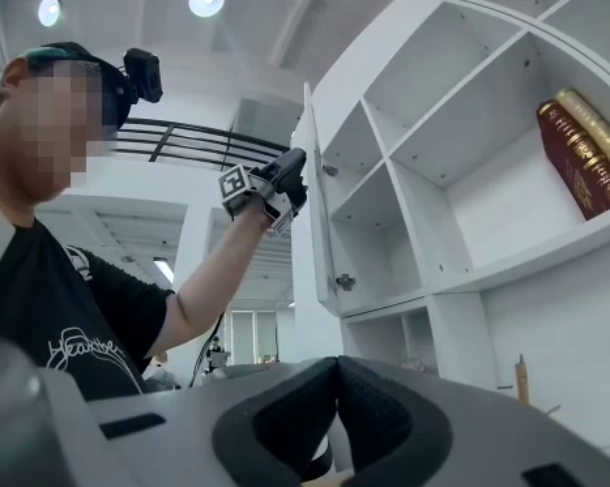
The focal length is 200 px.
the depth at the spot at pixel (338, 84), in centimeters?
137.6 centimeters.

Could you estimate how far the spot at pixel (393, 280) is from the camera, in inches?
24.4 inches.

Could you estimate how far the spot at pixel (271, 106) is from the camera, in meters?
3.263 meters.

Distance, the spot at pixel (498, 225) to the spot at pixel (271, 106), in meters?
3.969 meters.

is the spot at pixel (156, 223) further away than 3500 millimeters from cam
No.

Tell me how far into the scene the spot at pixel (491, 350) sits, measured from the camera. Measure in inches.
11.0 inches.

